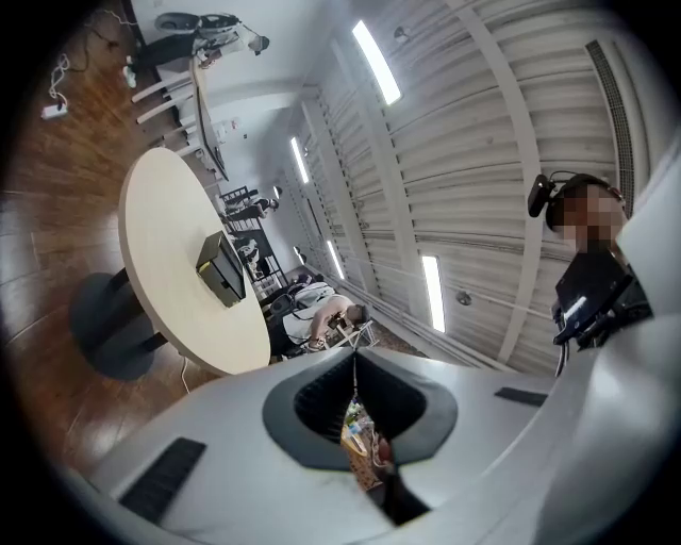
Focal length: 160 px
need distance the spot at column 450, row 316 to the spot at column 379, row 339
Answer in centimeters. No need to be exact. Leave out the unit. 152
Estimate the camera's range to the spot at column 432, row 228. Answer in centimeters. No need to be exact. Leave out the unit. 207
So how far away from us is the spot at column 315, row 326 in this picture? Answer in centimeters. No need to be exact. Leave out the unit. 136
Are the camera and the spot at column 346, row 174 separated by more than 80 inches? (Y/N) Y.
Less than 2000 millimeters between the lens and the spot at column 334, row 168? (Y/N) N.
